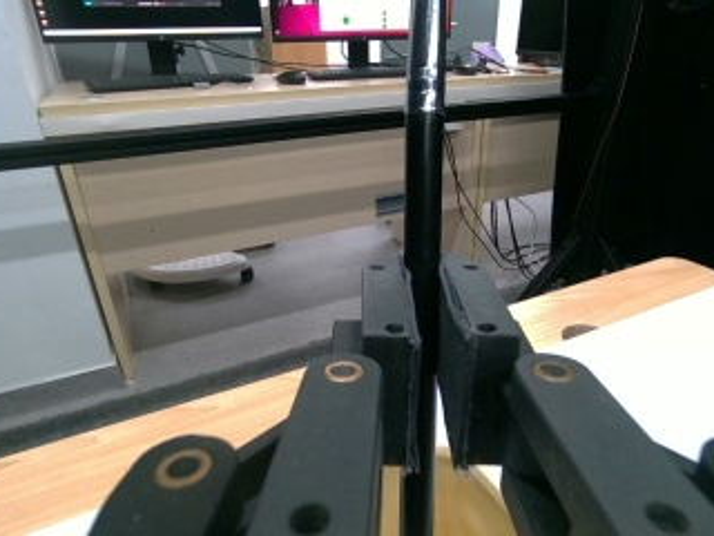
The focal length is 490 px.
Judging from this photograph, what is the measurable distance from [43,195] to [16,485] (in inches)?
38.59

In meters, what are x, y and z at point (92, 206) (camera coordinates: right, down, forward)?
(-0.639, -0.149, 1.185)

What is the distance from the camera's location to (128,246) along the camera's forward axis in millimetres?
1264

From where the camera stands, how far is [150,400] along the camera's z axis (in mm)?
1318

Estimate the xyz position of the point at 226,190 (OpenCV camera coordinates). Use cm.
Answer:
(-34.9, -20.7, 130.9)

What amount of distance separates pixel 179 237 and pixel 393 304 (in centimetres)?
131.8

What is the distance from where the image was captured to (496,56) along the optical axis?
176.6 centimetres

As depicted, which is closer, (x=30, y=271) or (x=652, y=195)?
(x=30, y=271)

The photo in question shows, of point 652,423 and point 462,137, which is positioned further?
point 462,137

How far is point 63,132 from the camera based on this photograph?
1.062 metres

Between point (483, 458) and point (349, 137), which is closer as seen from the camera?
point (483, 458)

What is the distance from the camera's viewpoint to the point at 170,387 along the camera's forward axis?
4.458 feet

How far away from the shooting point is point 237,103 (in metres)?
1.183

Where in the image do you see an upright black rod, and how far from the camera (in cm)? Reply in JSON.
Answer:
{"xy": [425, 168], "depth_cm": 10.1}

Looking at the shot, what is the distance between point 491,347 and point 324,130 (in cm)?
97.9

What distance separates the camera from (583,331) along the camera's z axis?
0.459m

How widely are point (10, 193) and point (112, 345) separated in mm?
464

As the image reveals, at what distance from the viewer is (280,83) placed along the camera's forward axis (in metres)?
1.381
